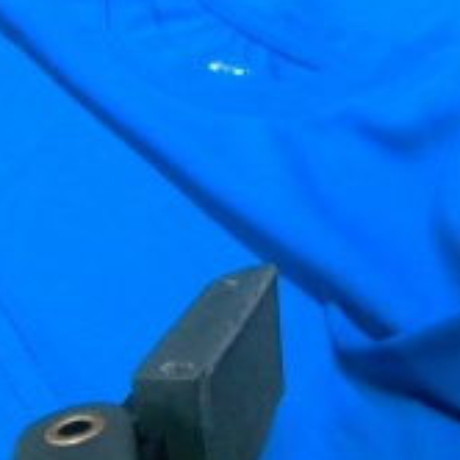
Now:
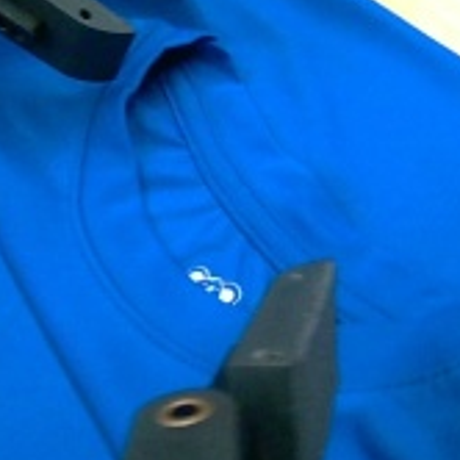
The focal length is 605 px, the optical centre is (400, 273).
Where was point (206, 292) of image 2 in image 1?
[223, 74]
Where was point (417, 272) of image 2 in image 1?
[385, 49]
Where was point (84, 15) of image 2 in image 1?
moved
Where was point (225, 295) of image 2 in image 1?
[237, 71]
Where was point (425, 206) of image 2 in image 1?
[386, 8]
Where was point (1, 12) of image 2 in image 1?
moved
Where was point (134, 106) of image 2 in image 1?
out of view
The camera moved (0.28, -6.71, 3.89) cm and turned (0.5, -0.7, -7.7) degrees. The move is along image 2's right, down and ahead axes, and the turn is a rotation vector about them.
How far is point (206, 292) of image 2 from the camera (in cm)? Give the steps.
Same point in image 1: (223, 74)
Lens distortion: small
With the camera's turn undone = (223, 74) rotated by (-0.5, 0.7, 7.7) degrees = (259, 59)
Disparity in y = 59 - 292 = -233 px
Pixels from centre = 59 - 273 = -214 px
Depth = (focal length · move down - pixels from centre · move ahead) / disparity = (605 · (-6.71) - (-214) · 3.89) / (-233) = (-4059.55 - (-832.46)) / (-233) = -3227.09 / (-233) = 13.9 cm
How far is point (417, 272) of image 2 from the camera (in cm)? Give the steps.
Same point in image 1: (385, 49)
Lens distortion: small
With the camera's turn undone = (385, 49) rotated by (-0.5, 0.7, 7.7) degrees = (422, 55)
Disparity in y = 55 - 272 = -217 px
Pixels from centre = 55 - 273 = -218 px
Depth = (focal length · move down - pixels from centre · move ahead) / disparity = (605 · (-6.71) - (-218) · 3.89) / (-217) = (-4059.55 - (-848.02)) / (-217) = -3211.53 / (-217) = 14.8 cm
